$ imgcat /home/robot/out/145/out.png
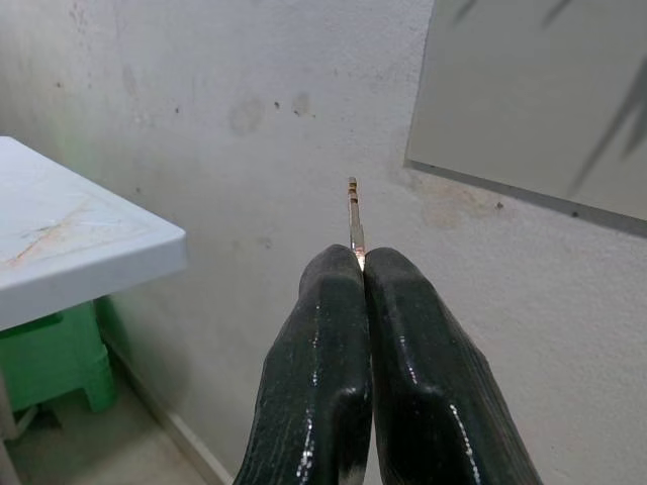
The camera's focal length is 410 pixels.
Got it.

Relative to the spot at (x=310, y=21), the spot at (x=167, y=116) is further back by 260 millimetres.
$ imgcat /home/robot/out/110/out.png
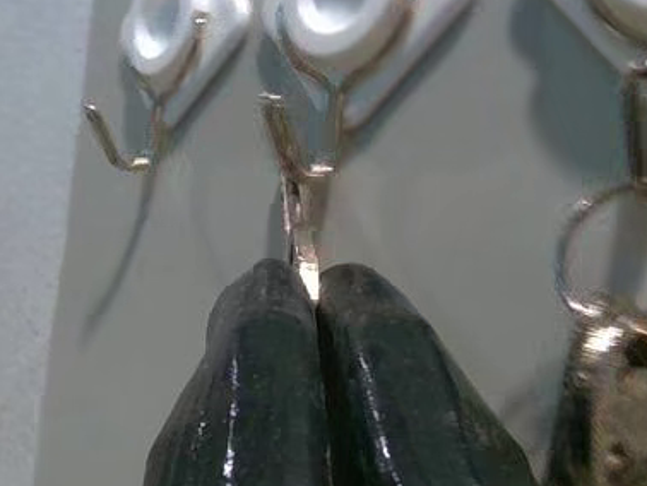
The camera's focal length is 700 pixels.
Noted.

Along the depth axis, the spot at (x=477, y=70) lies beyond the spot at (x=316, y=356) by 45 millimetres.
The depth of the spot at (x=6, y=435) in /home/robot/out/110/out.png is 232 millimetres.
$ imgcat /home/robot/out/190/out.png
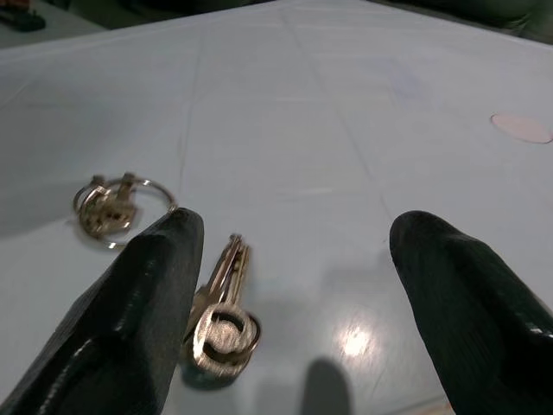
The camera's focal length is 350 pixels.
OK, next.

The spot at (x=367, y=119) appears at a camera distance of 266 millimetres.
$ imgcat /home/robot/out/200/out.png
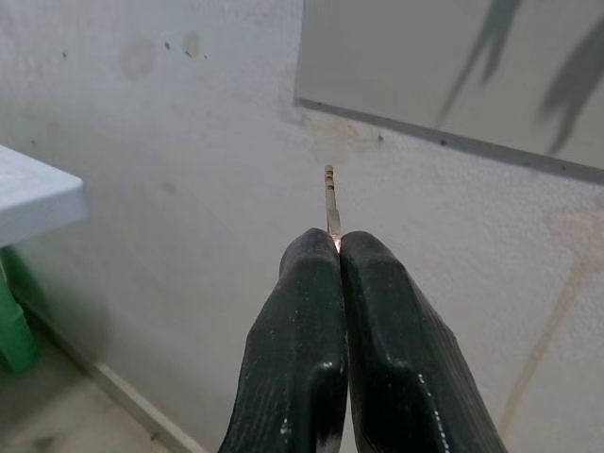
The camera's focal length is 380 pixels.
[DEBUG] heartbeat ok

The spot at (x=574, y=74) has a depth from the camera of 235 millimetres.
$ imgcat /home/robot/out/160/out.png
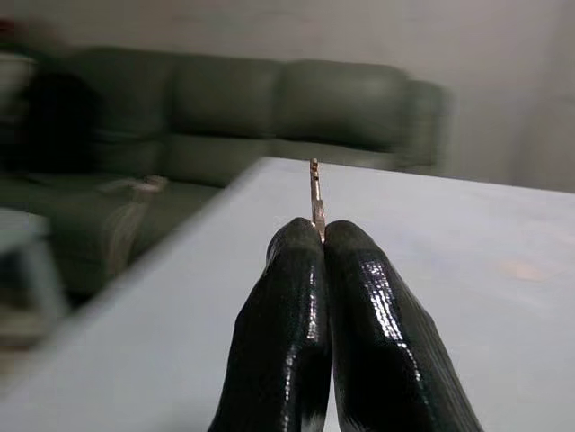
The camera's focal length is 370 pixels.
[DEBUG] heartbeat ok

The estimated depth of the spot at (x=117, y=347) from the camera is 242 millimetres.
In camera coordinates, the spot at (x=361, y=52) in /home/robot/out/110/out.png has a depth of 135 millimetres.
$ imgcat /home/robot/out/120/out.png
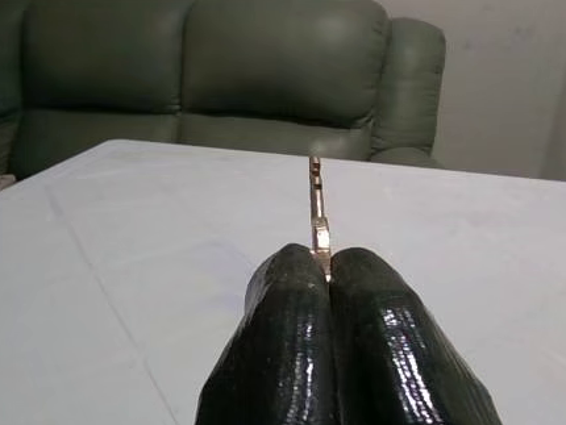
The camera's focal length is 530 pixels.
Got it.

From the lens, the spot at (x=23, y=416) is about 237 millimetres away.
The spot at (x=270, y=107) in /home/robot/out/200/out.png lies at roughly 384 millimetres from the camera.
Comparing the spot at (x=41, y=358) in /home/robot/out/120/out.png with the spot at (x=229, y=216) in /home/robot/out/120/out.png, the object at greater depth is the spot at (x=229, y=216) in /home/robot/out/120/out.png.
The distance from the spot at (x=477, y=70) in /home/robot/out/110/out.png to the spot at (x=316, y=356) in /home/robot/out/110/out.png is 67 millimetres.
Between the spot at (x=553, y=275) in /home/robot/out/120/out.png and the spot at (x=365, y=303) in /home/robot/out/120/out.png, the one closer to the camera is the spot at (x=365, y=303) in /home/robot/out/120/out.png.
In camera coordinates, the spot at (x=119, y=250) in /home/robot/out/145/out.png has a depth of 441 millimetres.
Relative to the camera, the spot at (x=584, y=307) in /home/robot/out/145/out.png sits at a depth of 296 millimetres.
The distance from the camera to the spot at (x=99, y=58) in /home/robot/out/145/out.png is 812 millimetres.
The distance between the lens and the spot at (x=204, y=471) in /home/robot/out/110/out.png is 59 millimetres.
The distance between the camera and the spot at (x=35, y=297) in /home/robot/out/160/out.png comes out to 982 millimetres.
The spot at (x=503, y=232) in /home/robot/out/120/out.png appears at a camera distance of 503 millimetres.
